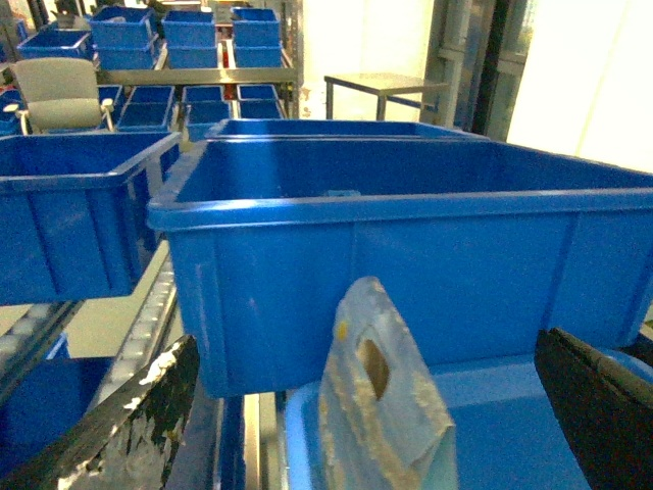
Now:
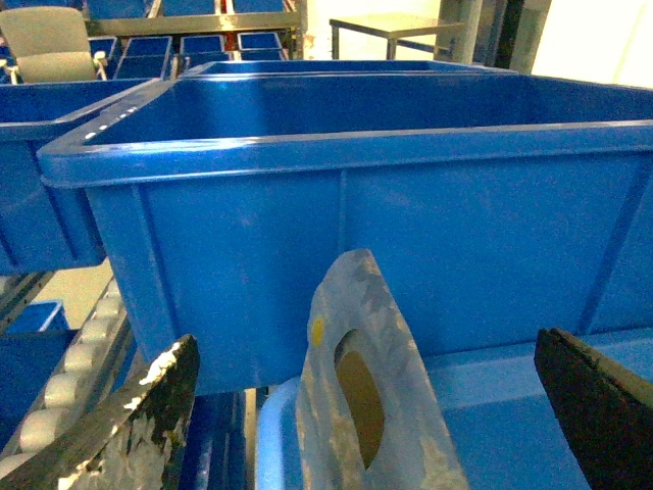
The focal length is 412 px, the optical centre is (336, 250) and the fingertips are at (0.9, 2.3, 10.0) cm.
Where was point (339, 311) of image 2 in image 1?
[357, 315]
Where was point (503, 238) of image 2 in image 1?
[474, 273]
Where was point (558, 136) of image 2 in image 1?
[514, 200]
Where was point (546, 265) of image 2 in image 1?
[508, 295]
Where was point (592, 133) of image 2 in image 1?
[538, 199]
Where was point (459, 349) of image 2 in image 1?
[442, 362]
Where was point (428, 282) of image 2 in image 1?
[417, 307]
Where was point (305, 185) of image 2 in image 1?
[327, 233]
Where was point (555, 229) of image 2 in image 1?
[513, 267]
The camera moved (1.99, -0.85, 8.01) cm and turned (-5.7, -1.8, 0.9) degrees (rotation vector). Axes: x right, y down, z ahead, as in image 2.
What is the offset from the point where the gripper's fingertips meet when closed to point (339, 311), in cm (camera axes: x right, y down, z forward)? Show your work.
Same point in image 1: (357, 315)
Lens distortion: small
With the camera's turn undone = (357, 315) rotated by (5.7, 1.8, -0.9) degrees = (370, 273)
Disparity in y = 273 - 311 = -38 px
Pixels from centre = 273 - 250 = 23 px
Depth = (focal length · move down - pixels from centre · move ahead) / disparity = (412 · (-0.85) - 23 · 8.01) / (-38) = (-350.2 - 184.23) / (-38) = -534.43 / (-38) = 14.1 cm
Right of the camera = (x - centre x) · depth / focal length = (339 - 336) · 14.1 / 412 = 0.1 cm
Down from the camera = (y - centre y) · depth / focal length = (311 - 250) · 14.1 / 412 = 2.1 cm
Offset = (right, down, depth) - fingertips = (0.1, 2.1, 14.1) - (0.9, 2.3, 10.0) = (-0.8, -0.2, 4.1) cm
Between the fingers? no
